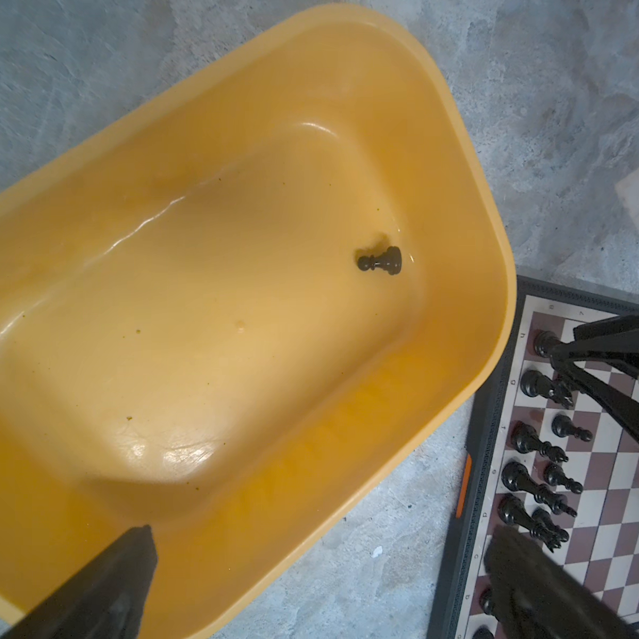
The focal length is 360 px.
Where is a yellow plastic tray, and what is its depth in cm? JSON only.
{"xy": [134, 351], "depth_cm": 17.9}
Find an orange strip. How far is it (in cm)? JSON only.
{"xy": [468, 453], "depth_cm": 26.3}
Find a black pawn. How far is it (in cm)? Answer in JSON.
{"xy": [564, 427], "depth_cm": 26.6}
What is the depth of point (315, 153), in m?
0.195
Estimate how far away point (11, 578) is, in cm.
12.7
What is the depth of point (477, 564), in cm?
26.6
